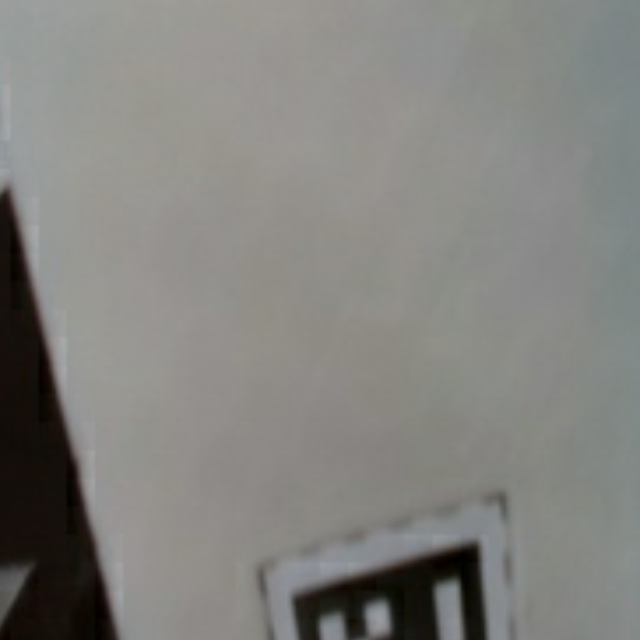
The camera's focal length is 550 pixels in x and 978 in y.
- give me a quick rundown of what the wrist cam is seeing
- Mostly a plain, blurry greyish surface. A tilted black-and-white patterned marker with a pale border is cut off at the bottom edge, right of center. A dark slanted shape runs down the left edge.
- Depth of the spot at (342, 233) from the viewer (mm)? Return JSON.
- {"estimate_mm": 44}
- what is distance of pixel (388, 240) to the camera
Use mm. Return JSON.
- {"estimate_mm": 46}
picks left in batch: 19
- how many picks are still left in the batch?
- 19 picks
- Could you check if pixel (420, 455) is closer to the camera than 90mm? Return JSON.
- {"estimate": true}
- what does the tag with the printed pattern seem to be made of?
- It looks like printed paper or card.
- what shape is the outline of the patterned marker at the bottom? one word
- Square
